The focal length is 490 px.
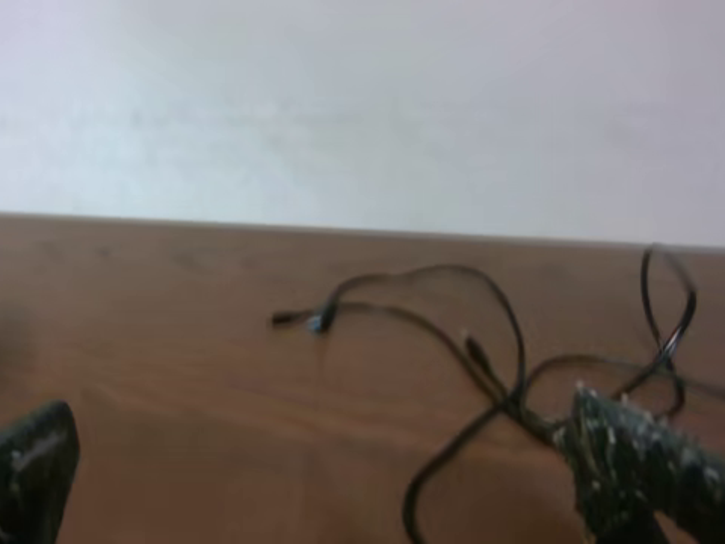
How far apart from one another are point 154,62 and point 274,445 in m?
0.46

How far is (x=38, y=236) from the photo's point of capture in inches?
24.25

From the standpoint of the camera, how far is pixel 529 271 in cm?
53.1

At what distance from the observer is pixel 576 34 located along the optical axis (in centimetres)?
47.1

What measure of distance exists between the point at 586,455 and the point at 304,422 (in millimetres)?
274

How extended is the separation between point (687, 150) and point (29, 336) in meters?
0.65

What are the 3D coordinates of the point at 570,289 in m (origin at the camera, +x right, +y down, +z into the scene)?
(0.199, 0.017, 0.498)

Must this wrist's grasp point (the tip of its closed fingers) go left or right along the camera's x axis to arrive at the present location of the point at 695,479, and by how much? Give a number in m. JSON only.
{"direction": "right", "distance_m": 0.056}

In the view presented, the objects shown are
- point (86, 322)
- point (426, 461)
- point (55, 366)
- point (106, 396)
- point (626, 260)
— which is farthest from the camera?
point (626, 260)

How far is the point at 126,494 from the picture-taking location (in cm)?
28.7

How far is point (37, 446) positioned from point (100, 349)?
0.38 meters

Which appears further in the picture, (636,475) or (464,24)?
(464,24)

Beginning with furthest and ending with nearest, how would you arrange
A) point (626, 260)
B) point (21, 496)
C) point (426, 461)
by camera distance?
1. point (626, 260)
2. point (426, 461)
3. point (21, 496)

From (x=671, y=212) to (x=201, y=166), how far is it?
0.53 metres

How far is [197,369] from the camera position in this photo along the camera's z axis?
0.39 meters

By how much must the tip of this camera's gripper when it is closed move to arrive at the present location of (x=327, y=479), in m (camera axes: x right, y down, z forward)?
(-0.012, 0.094, 0.209)

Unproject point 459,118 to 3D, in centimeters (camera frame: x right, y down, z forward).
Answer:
(10.0, -16.0, 52.2)

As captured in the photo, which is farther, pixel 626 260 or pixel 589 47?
pixel 626 260

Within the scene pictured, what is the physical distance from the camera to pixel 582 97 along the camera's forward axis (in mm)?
494

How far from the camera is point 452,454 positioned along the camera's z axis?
1.059 ft

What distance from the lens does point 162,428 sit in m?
0.33

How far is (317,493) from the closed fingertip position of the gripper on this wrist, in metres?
0.22

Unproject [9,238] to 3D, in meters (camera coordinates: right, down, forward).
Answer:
(-0.477, -0.046, 0.613)

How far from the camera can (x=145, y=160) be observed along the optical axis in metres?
0.61

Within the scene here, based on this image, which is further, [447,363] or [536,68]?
[536,68]

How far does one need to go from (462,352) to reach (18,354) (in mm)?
385

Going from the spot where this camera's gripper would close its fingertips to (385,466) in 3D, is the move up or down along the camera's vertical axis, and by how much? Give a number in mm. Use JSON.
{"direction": "down", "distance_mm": 88}
